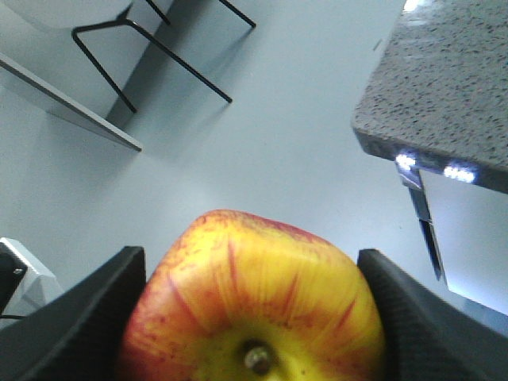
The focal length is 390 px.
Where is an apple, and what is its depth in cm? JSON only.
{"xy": [251, 298], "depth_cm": 8.5}
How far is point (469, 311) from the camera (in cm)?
87.4
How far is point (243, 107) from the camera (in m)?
1.463
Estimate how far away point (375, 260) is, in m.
0.108
